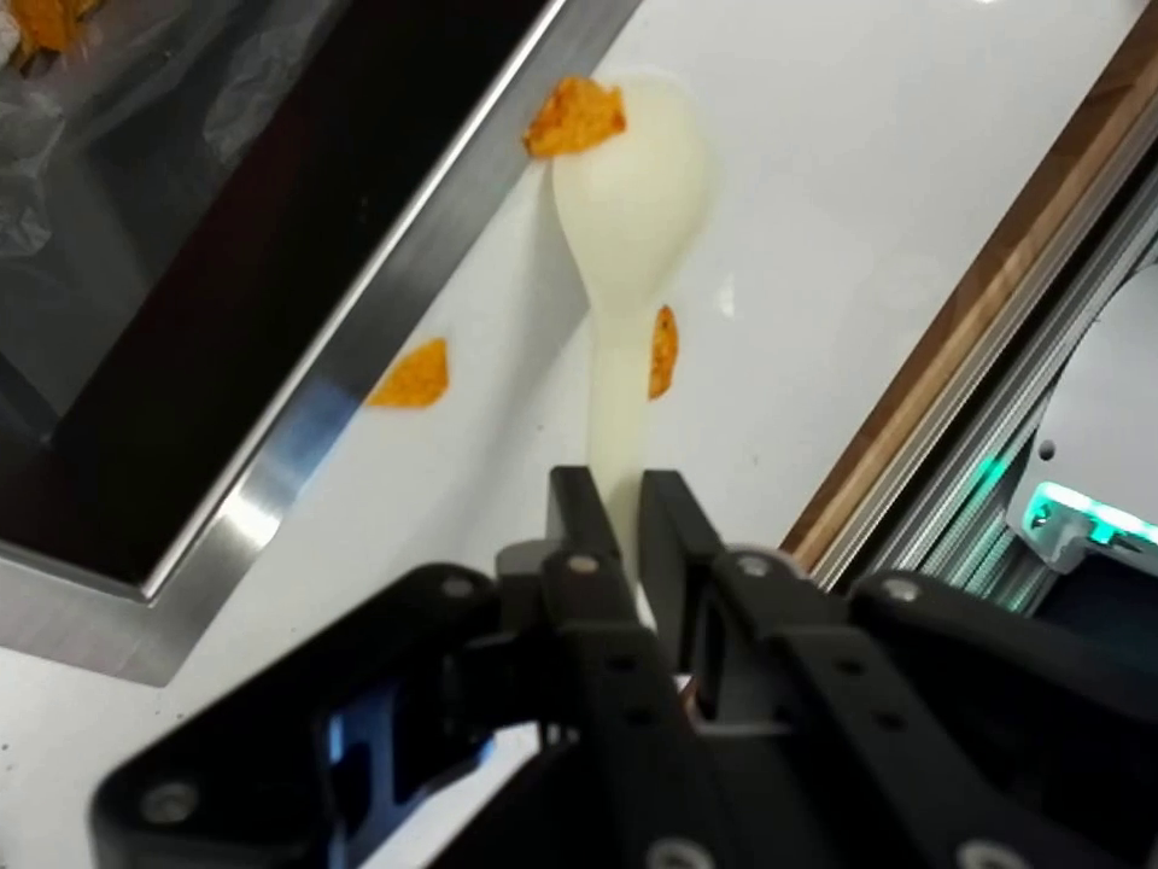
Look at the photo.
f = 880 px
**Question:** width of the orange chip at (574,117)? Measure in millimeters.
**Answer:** 15 mm.

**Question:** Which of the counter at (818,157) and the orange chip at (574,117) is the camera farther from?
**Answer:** The counter.

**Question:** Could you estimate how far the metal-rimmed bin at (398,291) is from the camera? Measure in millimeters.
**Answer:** 184 mm.

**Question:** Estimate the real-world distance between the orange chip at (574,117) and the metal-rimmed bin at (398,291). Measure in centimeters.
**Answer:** 5 cm.

